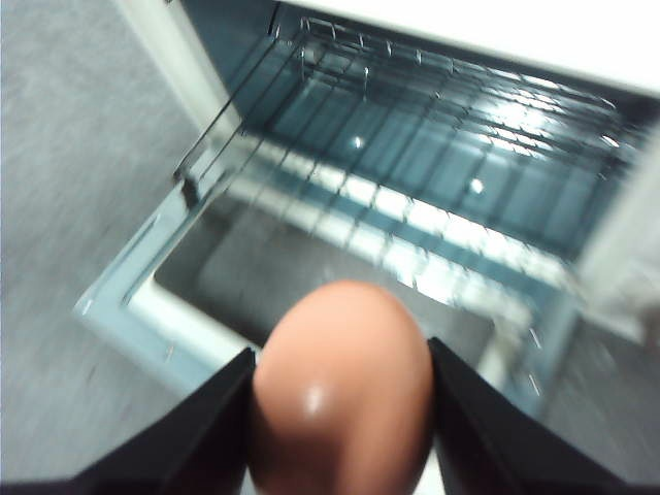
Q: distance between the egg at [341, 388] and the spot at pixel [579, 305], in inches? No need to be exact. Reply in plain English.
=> Measured point to point, the egg at [341, 388] and the spot at pixel [579, 305] are 9 inches apart.
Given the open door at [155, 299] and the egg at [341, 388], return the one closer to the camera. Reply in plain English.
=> Of the two, the open door at [155, 299] and the egg at [341, 388], the one nearest the camera is the egg.
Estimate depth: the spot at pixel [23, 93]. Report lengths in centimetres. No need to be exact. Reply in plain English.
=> Relative to the camera, the spot at pixel [23, 93] sits at a depth of 51 centimetres.
